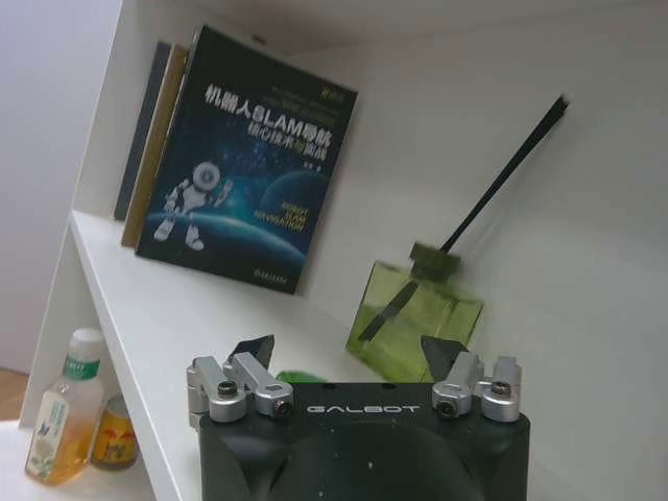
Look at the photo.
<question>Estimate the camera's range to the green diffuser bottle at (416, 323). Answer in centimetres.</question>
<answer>Estimated at 29.9 cm.</answer>
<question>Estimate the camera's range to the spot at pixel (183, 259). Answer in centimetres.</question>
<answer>Estimated at 44.1 cm.</answer>
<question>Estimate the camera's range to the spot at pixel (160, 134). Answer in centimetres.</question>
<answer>Estimated at 45.1 cm.</answer>
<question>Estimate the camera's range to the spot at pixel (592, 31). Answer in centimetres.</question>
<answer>Estimated at 27.2 cm.</answer>
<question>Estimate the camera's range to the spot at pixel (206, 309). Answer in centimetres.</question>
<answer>Estimated at 36.3 cm.</answer>
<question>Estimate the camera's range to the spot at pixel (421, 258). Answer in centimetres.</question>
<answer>Estimated at 30.4 cm.</answer>
